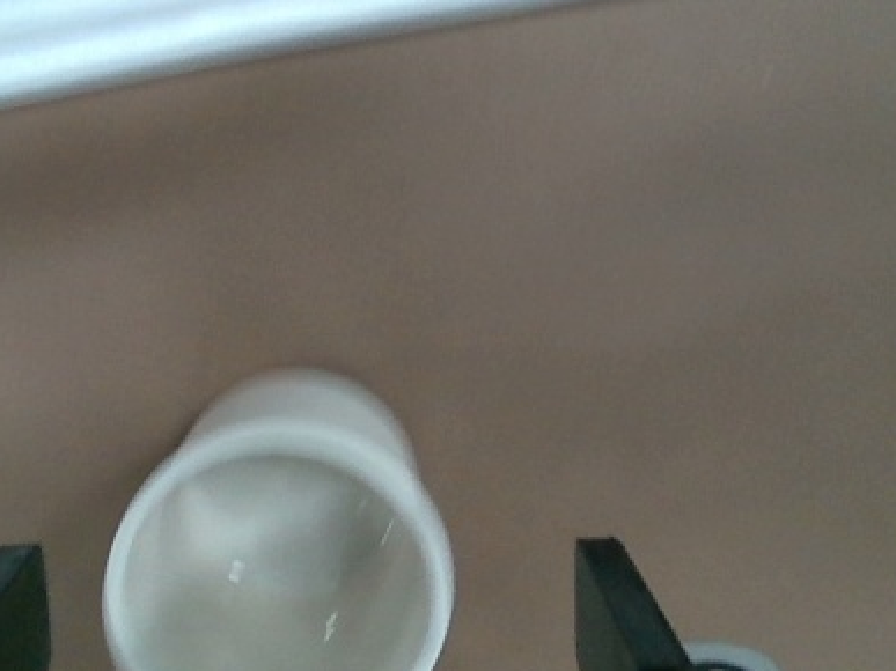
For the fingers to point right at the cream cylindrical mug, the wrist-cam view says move down.
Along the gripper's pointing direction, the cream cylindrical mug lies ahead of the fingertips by 143 mm.
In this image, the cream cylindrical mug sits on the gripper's left.
